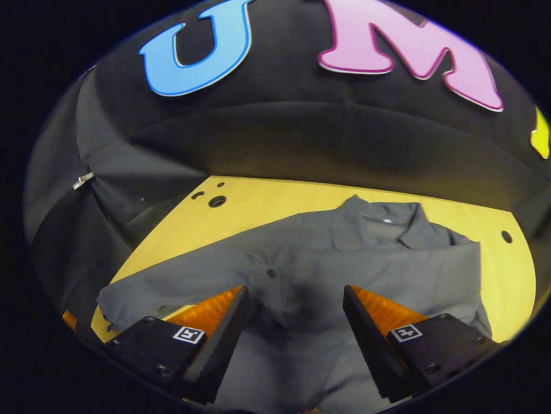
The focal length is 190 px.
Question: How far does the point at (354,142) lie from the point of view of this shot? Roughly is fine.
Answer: Around 34 cm.

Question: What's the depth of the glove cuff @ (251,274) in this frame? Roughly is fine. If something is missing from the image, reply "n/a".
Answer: n/a

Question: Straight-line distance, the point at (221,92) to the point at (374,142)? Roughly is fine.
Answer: Around 35 cm.

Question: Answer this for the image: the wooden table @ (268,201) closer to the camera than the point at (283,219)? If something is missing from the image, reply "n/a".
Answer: No.

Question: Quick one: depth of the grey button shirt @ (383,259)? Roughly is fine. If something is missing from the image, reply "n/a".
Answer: Around 28 cm.

